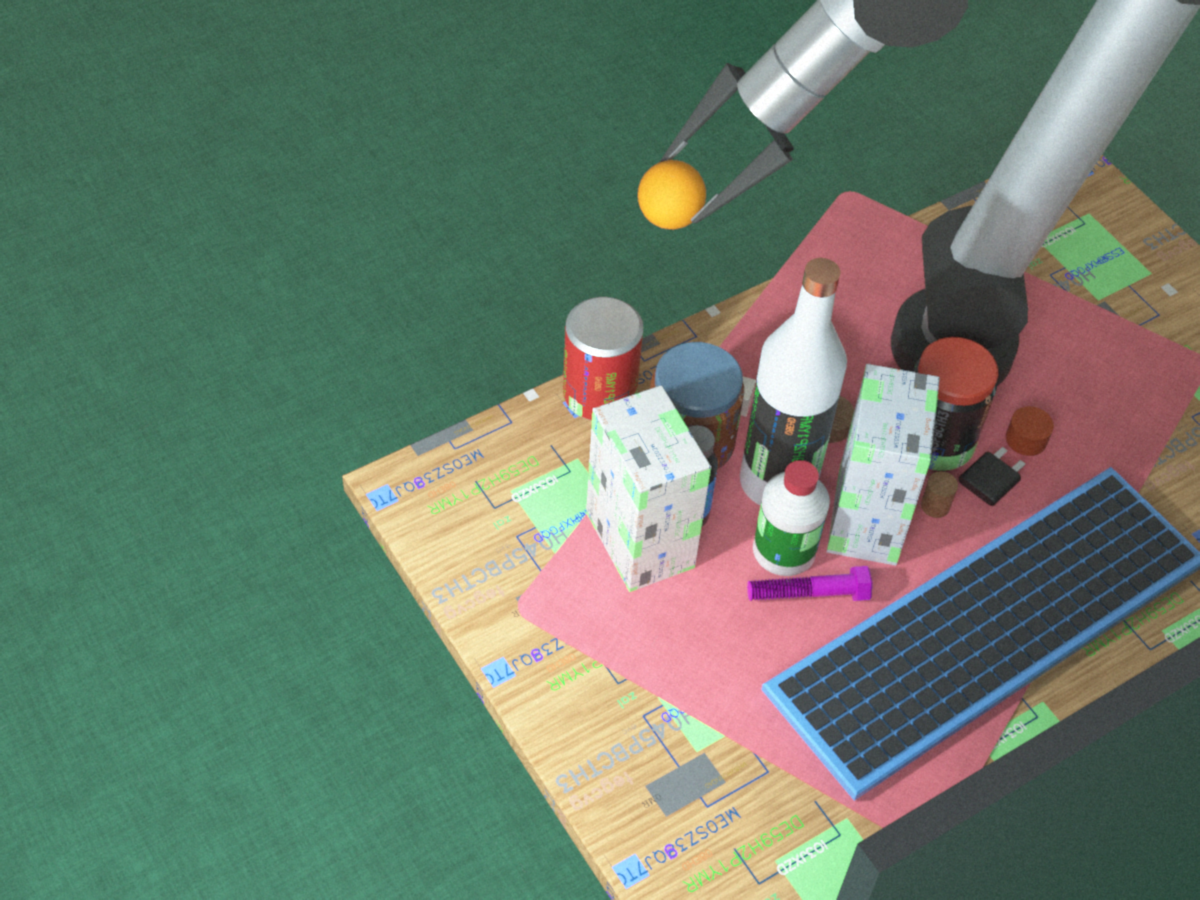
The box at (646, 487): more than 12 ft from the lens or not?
no
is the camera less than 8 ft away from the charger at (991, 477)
yes
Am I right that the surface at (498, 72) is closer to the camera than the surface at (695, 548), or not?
no
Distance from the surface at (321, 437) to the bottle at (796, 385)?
3.8 ft
